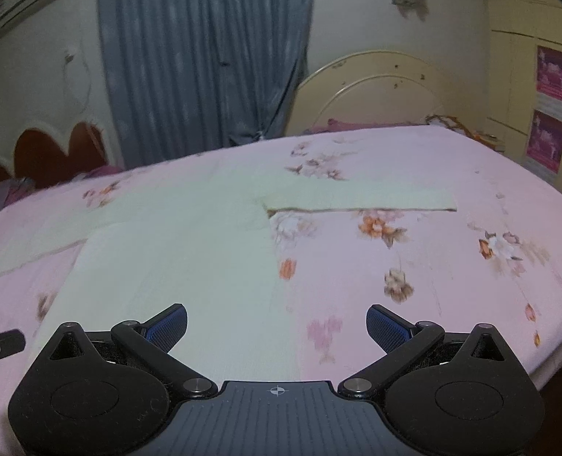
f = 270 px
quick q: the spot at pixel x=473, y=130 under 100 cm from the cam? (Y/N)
N
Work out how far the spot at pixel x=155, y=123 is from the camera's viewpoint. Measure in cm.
155.7 cm
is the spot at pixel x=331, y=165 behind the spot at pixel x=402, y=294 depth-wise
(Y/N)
Y
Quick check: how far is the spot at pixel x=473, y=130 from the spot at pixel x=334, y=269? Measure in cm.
254.3 cm
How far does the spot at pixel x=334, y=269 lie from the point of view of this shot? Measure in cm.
35.7 cm
